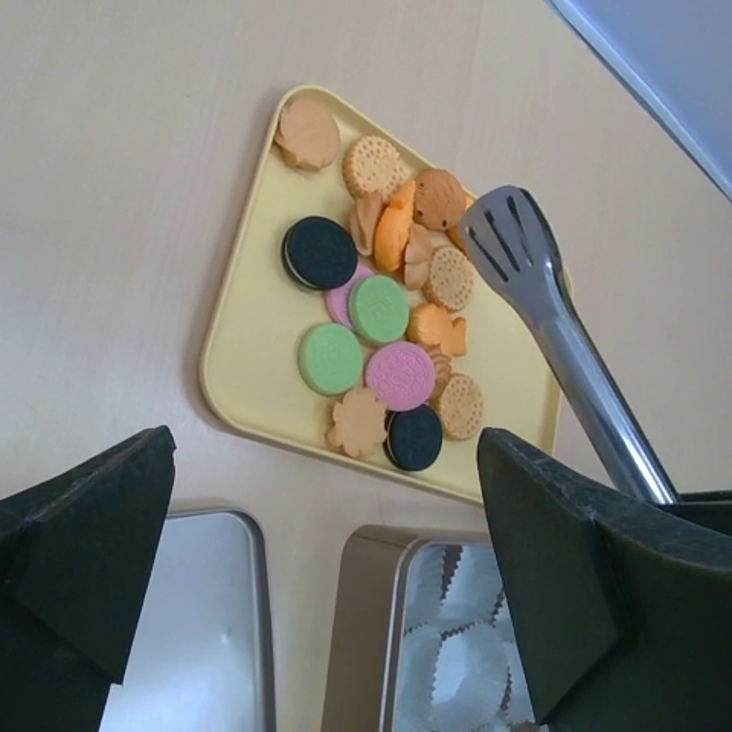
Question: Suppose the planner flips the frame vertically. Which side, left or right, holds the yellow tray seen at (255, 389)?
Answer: Left.

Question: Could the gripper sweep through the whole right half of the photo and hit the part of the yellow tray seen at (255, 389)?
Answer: No.

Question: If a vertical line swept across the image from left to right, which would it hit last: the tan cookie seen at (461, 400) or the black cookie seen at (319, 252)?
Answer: The tan cookie.

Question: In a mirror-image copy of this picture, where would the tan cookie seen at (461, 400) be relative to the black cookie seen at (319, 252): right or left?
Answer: Left.

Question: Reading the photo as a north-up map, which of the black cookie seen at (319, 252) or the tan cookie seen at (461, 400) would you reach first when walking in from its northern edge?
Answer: The black cookie.

